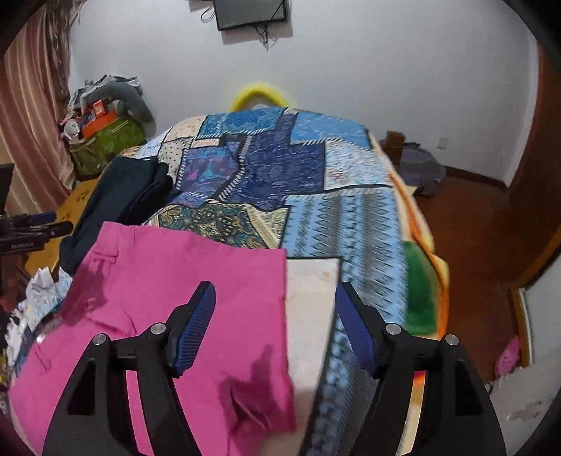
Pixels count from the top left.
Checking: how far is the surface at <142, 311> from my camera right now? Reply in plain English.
Somewhere near 0.220 metres.
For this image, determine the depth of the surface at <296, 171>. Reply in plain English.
I'd estimate 0.433 metres.
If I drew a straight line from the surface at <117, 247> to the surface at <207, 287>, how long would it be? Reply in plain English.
Estimated: 0.276 metres.
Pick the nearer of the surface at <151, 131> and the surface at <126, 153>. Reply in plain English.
Looks like the surface at <126, 153>.
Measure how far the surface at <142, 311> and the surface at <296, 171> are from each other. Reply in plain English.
Approximately 0.373 metres.
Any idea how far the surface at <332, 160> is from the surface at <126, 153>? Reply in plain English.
Close to 1.030 metres.
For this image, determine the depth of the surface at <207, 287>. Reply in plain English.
About 0.101 metres from the camera.
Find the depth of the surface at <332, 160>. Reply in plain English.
About 0.403 metres from the camera.
